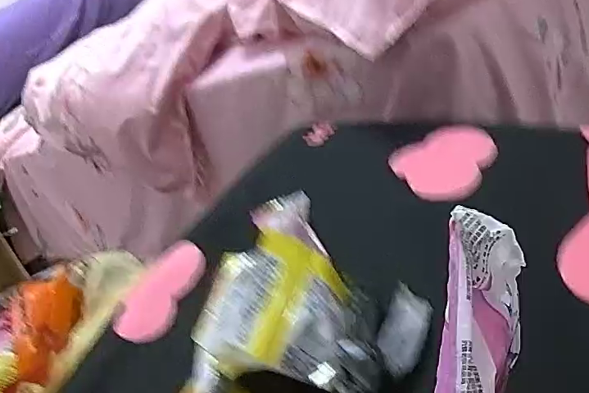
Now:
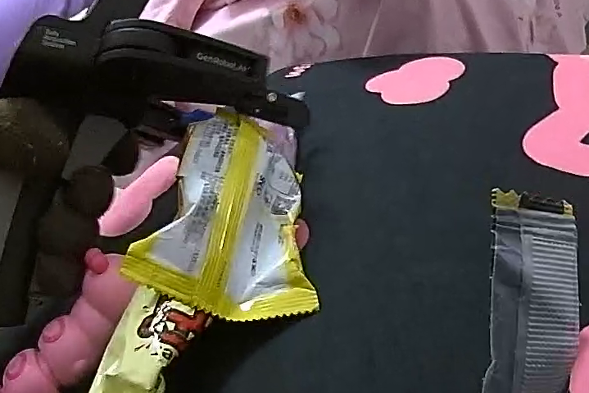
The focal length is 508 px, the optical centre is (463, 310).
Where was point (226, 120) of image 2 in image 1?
moved
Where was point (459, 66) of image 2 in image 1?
[489, 146]
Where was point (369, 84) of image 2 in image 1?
[393, 161]
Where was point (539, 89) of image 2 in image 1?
[573, 183]
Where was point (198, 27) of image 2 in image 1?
[213, 67]
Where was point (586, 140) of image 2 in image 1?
out of view
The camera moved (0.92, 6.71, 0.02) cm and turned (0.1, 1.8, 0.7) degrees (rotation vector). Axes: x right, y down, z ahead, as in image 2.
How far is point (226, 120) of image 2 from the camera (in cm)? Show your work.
Match in image 1: it moved, so can't triangulate
Depth by eye ≈ 20.9 cm
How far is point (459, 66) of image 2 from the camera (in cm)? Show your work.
Match in image 1: (489, 146)
Lens distortion: too large to triangulate
Depth by eye ≈ 36.0 cm
